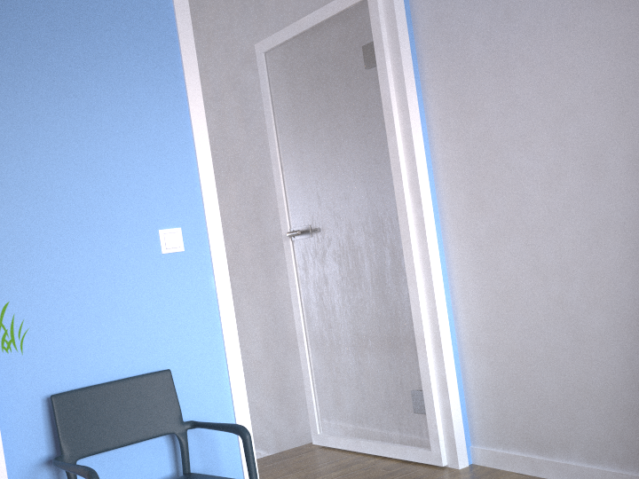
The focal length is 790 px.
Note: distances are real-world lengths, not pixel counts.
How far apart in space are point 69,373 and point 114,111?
85 centimetres

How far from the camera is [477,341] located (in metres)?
3.19

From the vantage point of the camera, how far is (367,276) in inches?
140

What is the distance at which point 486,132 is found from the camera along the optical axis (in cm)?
303

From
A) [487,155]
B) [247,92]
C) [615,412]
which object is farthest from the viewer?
[247,92]

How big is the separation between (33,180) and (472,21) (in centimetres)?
171

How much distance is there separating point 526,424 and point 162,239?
1.56 metres

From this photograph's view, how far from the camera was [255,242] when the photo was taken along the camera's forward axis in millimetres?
4649

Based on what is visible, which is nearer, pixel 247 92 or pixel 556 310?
pixel 556 310

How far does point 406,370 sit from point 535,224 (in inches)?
36.0

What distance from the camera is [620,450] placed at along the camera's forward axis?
2664mm

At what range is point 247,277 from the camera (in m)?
4.78

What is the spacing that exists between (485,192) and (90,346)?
158 cm

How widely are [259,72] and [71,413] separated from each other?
2.23 m

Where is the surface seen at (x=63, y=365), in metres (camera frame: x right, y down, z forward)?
(-0.78, 0.39, 2.41)

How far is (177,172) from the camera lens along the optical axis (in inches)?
105

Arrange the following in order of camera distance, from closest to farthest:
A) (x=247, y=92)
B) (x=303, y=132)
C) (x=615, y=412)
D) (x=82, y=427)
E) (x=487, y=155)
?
(x=82, y=427) → (x=615, y=412) → (x=487, y=155) → (x=303, y=132) → (x=247, y=92)

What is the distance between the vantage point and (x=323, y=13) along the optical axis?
3.59 metres

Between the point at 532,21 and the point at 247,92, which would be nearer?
the point at 532,21

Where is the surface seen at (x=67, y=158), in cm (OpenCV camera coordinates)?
(-78, -25, 248)

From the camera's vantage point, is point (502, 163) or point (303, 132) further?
point (303, 132)

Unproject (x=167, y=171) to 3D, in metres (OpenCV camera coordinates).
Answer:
(-0.51, -0.23, 2.66)

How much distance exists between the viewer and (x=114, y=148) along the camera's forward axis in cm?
257
